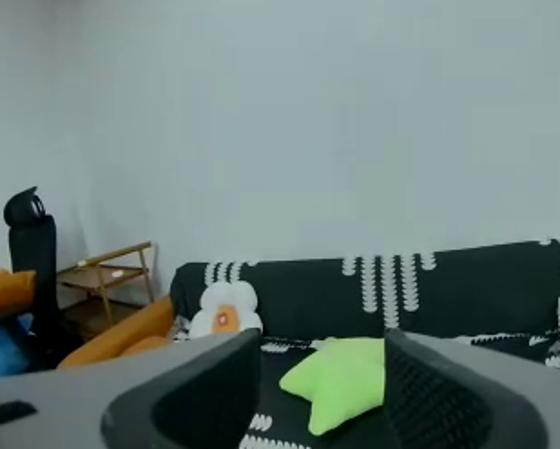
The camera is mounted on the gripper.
### Not the pixel distance, the real one: how far is the surface at (249, 241) from the green star pillow at (337, 384), in cm? Format: JSON
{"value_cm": 64.2}

### What's the camera depth reading for the green star pillow at (337, 384), in cm? Format: JSON
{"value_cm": 58.2}

### Find the distance between the surface at (77, 71) and the surface at (214, 87). In cm, please. Format: JSON
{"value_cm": 111.6}

### Tell me the distance from the camera to the surface at (77, 71). In cm, please. Format: JSON
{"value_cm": 136.0}

